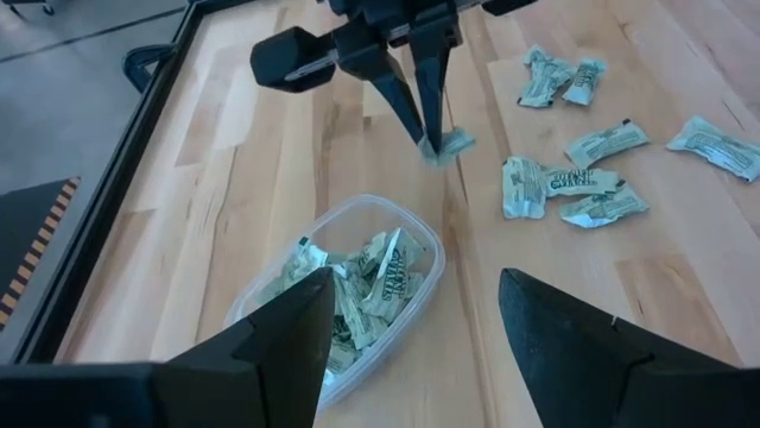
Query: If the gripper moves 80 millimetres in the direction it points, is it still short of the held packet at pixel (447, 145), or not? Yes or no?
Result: Yes
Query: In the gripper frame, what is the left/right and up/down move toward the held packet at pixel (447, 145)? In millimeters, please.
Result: Right: 31 millimetres, then up: 13 millimetres
